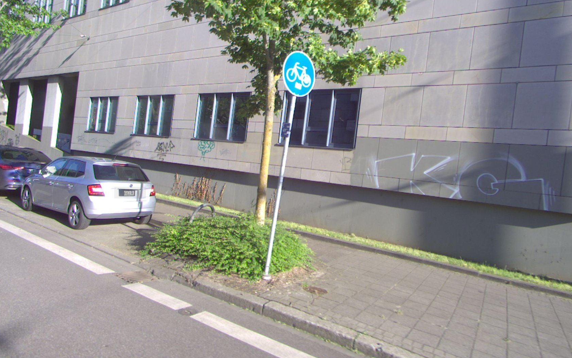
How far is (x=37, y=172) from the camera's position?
8.12 meters

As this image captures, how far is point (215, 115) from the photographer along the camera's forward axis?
484 inches

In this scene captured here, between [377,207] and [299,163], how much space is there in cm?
267

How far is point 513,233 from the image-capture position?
7.19 m

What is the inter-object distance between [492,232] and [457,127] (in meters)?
2.42

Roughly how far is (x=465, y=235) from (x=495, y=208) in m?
0.87

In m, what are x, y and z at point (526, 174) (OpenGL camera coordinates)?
(5.11, 0.09, -6.98)

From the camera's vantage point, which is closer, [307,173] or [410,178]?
[410,178]

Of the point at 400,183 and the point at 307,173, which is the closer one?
the point at 400,183

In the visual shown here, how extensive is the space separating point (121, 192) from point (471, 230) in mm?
7895

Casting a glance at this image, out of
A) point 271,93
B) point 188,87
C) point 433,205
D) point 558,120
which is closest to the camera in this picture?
point 271,93

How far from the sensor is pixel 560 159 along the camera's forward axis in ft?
22.0

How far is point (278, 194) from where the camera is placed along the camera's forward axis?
1061 cm

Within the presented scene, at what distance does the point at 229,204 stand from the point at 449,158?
7154 mm

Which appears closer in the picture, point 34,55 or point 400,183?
point 400,183

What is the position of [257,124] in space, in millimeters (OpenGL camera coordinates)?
(-923, 1710, -11022)

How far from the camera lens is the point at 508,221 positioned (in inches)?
286

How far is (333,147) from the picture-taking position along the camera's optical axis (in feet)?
31.1

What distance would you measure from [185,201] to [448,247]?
840cm

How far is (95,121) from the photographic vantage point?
662 inches

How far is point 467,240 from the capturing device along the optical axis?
7.67 m

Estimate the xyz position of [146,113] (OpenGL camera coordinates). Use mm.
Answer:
(-5879, 2645, -14307)

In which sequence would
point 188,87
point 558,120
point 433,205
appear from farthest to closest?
point 188,87, point 433,205, point 558,120
